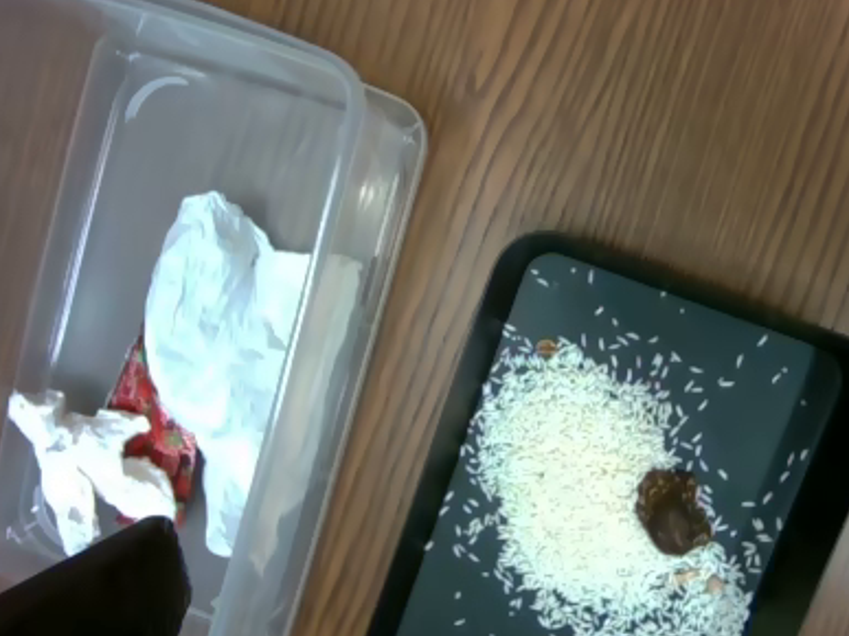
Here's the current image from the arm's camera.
Compared with the jaws, is the black tray at (843,380) on the left or the right?
right

Would moving the gripper 23 inches in its pointing direction leave it still before the black tray at (843,380)?
No

